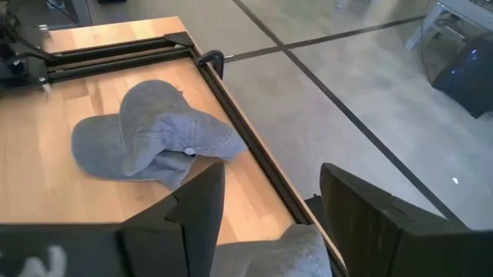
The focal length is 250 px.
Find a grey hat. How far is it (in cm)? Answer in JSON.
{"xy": [139, 145], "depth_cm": 35.4}
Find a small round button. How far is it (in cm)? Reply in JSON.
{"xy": [189, 150], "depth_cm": 40.5}
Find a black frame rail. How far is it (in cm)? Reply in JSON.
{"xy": [172, 46], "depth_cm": 62.9}
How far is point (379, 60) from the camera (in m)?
2.493
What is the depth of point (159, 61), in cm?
60.7
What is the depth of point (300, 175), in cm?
152.2
